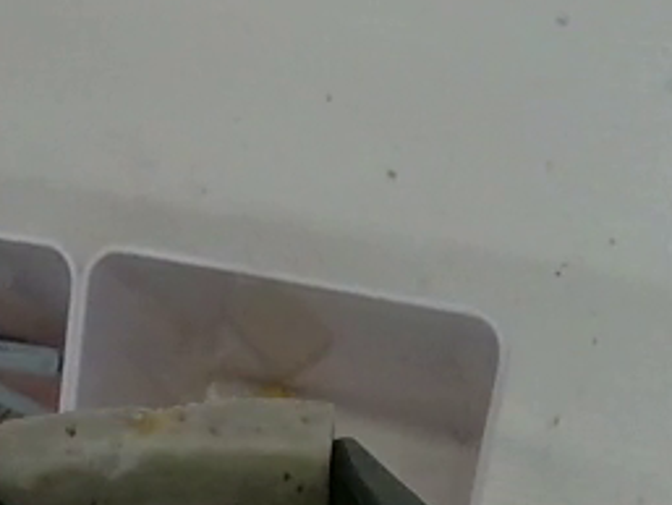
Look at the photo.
Distance of the surface at x=424, y=262 from the lens? Tell me briefly.
36.5 centimeters from the camera.

Please report the distance between the lens and the surface at x=84, y=330. Tell me briefly.
Somewhere near 23.3 centimeters.

What's the distance to the surface at x=184, y=22 from the camera position? Answer in a sentence.
It's about 40.8 centimeters away.

How far is the surface at x=464, y=270 from me, looking through this camera? Tell me briefly.
Close to 36.3 centimeters.

Guess how far the surface at x=118, y=208 is from the lens. Tell me briefly.
38.6 centimeters from the camera.

So how far away from us is the surface at x=639, y=6 in this picture? Tell me briefly.
About 38.8 centimeters.

